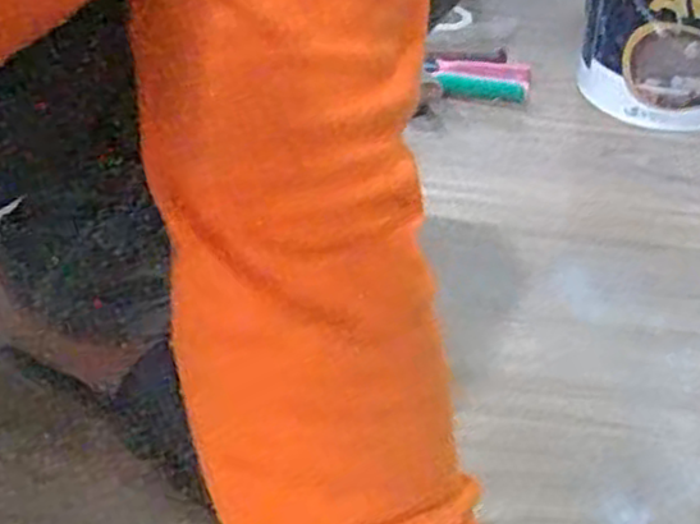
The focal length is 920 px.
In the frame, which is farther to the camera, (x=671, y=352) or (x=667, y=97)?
(x=667, y=97)

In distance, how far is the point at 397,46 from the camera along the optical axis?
1.060 ft

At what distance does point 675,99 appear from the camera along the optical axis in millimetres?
854

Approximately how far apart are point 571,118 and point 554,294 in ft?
0.854

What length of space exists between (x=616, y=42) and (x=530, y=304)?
0.999 ft

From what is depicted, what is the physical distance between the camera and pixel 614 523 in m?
0.562

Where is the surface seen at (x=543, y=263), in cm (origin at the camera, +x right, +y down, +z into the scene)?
(16.0, 0.2, 75.4)

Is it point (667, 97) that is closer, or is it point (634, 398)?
point (634, 398)

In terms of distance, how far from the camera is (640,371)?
2.179ft

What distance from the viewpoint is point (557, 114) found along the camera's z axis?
0.913 meters

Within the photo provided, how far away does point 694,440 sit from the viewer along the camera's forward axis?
0.614m

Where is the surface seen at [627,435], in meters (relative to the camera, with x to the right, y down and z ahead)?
(0.189, 0.119, 0.621)

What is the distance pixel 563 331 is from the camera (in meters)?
0.694

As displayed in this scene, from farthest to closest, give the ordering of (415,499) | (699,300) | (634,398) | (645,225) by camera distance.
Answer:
(645,225), (699,300), (634,398), (415,499)

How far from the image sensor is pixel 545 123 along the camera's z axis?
0.900 meters

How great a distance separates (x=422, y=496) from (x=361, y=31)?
0.542ft

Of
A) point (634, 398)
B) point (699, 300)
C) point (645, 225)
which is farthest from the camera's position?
point (645, 225)

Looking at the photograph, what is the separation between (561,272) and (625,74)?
0.242 metres

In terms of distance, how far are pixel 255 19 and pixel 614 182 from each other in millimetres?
610

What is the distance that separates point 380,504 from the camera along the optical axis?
33.2cm

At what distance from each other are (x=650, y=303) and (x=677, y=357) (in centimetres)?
6.2

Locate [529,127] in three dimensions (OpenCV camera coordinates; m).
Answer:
(0.177, -0.133, 0.896)

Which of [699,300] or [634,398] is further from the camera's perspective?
[699,300]
